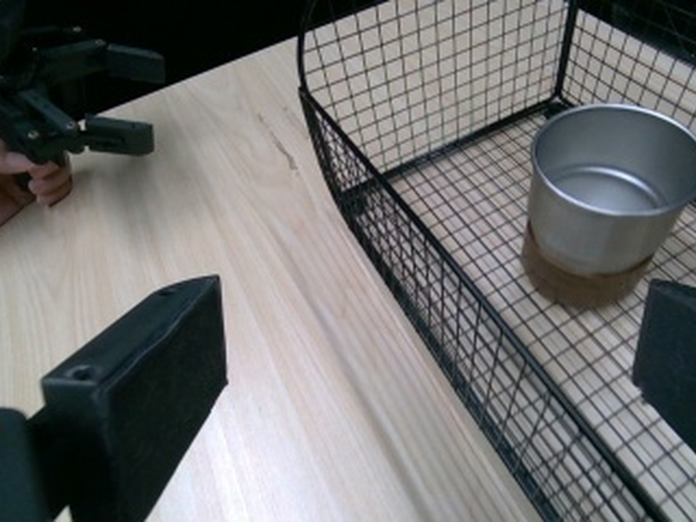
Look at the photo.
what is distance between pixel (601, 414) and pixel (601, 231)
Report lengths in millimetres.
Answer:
95
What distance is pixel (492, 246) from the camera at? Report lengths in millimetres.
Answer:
305
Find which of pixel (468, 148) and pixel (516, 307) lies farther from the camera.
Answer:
pixel (468, 148)
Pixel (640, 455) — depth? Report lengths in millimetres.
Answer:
216
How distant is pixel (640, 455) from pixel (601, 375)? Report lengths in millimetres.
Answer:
42
